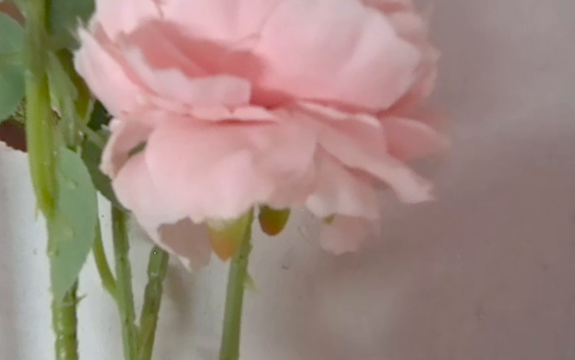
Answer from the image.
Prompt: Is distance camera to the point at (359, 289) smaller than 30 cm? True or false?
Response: true

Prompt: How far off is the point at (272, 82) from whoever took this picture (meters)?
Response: 0.082 m

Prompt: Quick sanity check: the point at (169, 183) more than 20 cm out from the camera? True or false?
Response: false

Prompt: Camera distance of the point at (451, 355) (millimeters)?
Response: 138 mm

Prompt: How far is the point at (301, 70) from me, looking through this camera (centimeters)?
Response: 8.1 cm

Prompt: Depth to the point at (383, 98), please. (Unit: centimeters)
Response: 8.6 cm

